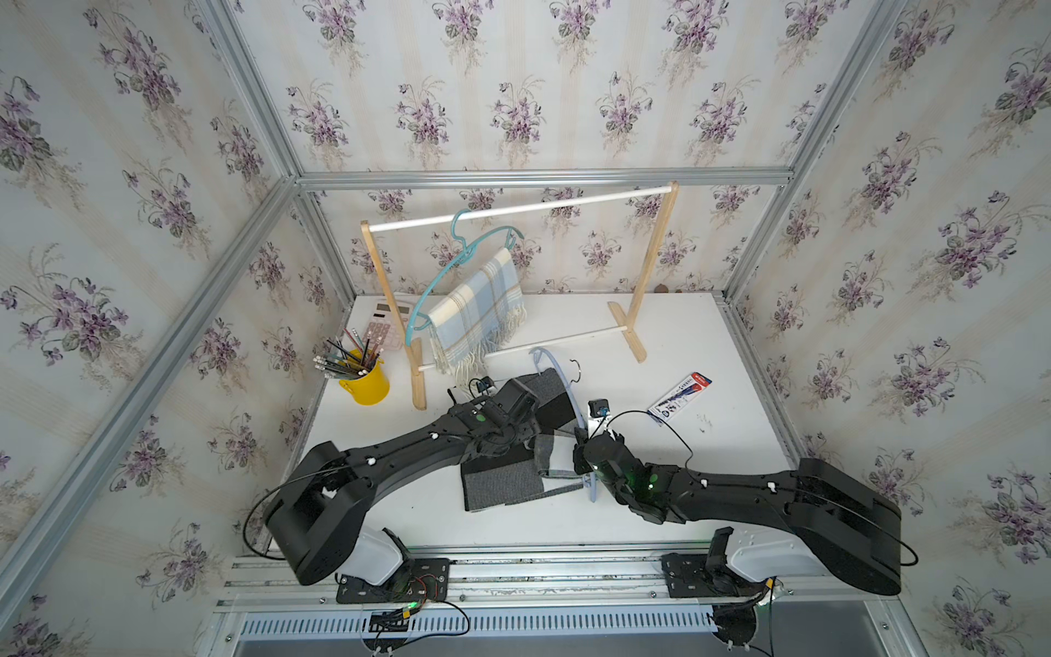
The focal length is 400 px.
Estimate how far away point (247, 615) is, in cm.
72.1
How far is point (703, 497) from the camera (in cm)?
55.5
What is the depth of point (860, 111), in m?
0.804
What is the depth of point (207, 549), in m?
0.720
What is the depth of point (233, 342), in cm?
79.1
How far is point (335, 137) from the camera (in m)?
0.911
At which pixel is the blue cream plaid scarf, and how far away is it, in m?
(481, 320), 0.915 m
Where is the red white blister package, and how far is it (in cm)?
(696, 383), 101.0 cm
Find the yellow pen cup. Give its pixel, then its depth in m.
(371, 388), 0.926 m
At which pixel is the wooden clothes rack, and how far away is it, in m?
(630, 329), 1.129 m
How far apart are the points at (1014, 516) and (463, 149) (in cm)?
115.2
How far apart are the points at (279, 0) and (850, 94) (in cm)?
111.5
